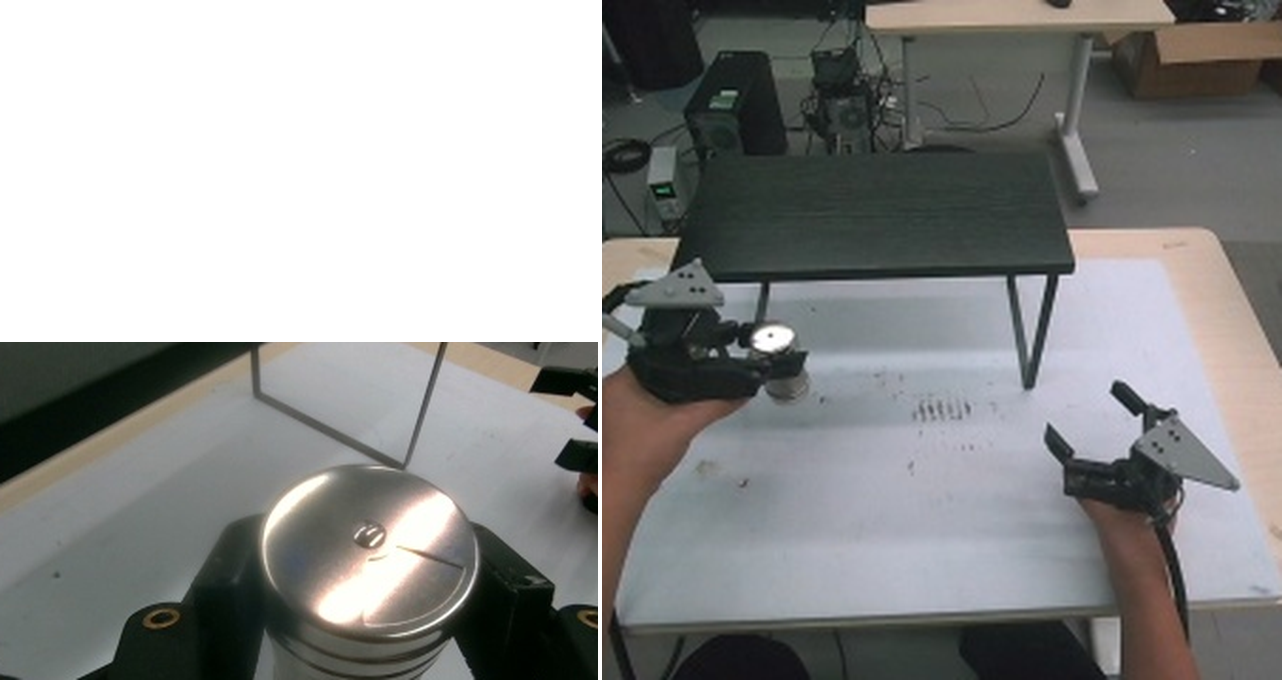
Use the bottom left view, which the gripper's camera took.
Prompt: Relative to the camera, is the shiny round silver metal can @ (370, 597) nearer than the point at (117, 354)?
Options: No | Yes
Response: Yes

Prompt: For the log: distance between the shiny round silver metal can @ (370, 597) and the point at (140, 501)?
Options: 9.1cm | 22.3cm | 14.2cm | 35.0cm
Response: 35.0cm

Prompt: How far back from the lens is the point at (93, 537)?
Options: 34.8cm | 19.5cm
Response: 34.8cm

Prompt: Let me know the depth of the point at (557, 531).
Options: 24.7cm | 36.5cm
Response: 36.5cm

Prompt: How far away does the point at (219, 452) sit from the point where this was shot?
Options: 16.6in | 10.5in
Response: 16.6in

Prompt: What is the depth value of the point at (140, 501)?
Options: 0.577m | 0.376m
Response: 0.376m

